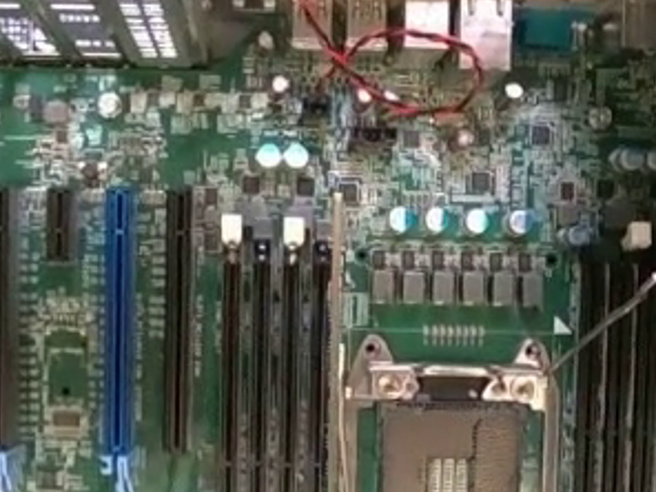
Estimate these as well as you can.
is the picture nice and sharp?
no, it's fairly soft and blurry, so the small parts and markings are hard to make out.
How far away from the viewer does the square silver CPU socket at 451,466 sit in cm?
Approximately 30.3 cm.
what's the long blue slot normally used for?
it's normally used for plugging an expansion card, like a graphics card, into the board.
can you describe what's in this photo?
it's a view of a green computer motherboard crowded with small electronic components. there are long slots on the left, including a bright blue one, and a metal-framed cpu socket toward the bottom right. a red and black wire loops over the ports at the top.
